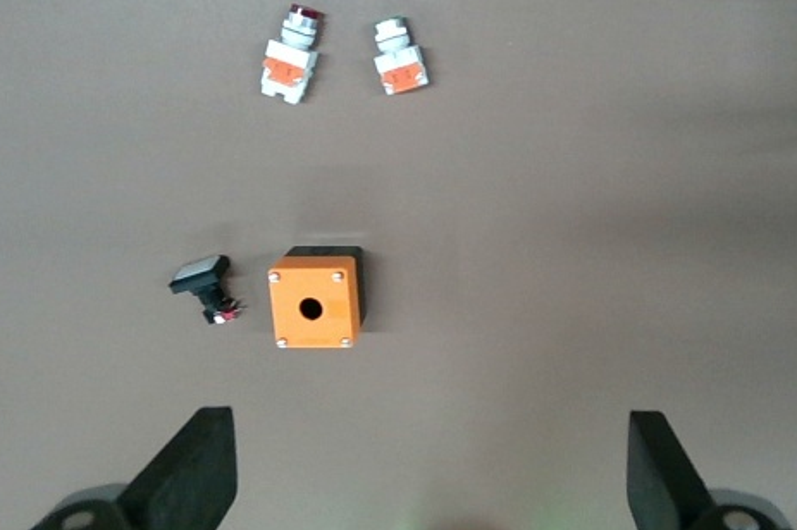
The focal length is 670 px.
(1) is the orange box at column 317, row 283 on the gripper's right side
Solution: No
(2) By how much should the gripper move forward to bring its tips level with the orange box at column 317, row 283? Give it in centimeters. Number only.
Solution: 42.8
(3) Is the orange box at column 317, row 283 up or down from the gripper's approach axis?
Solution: down
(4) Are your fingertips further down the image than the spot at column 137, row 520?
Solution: No
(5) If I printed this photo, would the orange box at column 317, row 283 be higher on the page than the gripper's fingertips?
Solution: Yes
